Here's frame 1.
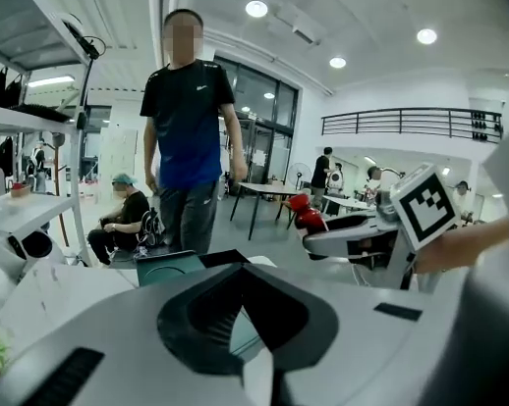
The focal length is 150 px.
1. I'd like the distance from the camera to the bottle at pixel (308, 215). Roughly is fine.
Roughly 0.2 metres from the viewpoint.
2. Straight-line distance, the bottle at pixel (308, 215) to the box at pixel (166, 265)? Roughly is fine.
It's about 0.3 metres.
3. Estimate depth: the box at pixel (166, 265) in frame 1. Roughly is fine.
Maybe 0.3 metres.
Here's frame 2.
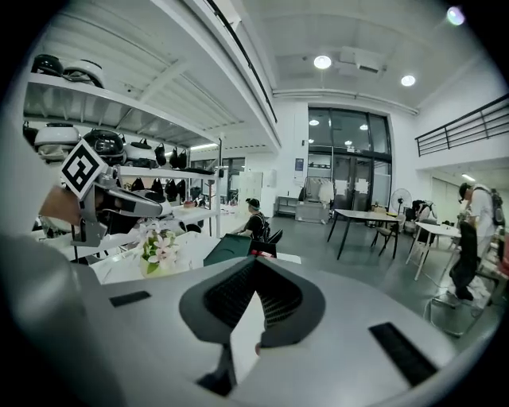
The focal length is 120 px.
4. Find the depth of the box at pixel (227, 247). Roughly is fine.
It's 0.5 metres away.
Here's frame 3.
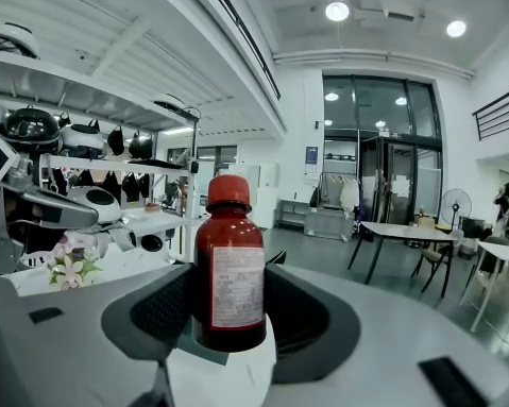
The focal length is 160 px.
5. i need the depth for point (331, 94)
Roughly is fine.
Roughly 4.1 metres.
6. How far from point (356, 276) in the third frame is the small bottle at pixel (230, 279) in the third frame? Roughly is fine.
Just about 2.7 metres.
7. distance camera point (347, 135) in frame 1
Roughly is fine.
Around 4.8 metres.
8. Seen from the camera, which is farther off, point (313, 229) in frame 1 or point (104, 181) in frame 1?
It would be point (104, 181) in frame 1.
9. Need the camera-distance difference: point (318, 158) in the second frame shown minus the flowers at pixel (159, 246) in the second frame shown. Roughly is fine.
By about 4.0 metres.
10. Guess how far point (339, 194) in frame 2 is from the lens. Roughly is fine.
That's 4.1 metres.
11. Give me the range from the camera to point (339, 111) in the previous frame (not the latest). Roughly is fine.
Close to 3.8 metres.
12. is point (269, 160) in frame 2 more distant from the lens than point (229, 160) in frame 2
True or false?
False.
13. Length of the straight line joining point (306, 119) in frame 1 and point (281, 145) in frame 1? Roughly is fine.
I get 1.5 metres.
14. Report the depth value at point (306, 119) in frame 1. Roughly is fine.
Somewhere near 5.3 metres.
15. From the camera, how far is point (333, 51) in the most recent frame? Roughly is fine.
Depth: 3.2 metres.
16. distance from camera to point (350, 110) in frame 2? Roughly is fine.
About 3.6 metres from the camera.
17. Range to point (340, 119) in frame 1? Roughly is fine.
5.0 metres from the camera.
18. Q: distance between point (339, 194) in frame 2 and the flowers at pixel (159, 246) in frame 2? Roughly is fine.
5.2 metres or so.
